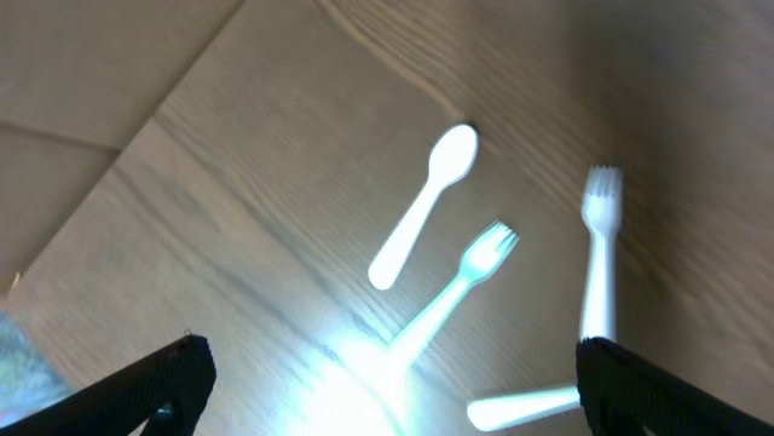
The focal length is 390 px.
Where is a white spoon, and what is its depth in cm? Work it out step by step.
Location: (452, 155)
Opposite edges: (374, 286), (470, 127)
Size in the image = sqrt((470 - 374)**2 + (286 - 127)**2) = 186 px
Physical size ~ 16.5 cm
Distance from the camera = focal length * physical size / size in the image = 390 * 16.5 / 186 = 34.6 cm
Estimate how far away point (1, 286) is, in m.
0.417
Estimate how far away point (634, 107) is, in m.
0.336
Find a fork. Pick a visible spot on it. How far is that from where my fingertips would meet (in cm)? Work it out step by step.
Where the fingertips would meet: at (386, 357), depth ~ 9.5 cm
Fork: at (485, 254), depth ~ 34.2 cm
Ahead = object depth - fingertip depth = 34.2 - 9.5 = 24.7 cm
Right of the fingertips ~ 8.4 cm
Down from the fingertips ~ -0.2 cm
Total distance = sqrt(ahead**2 + right**2 + down**2) = sqrt(24.7**2 + 8.4**2 + (-0.2)**2) = 26.1 cm
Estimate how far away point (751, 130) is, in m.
0.323
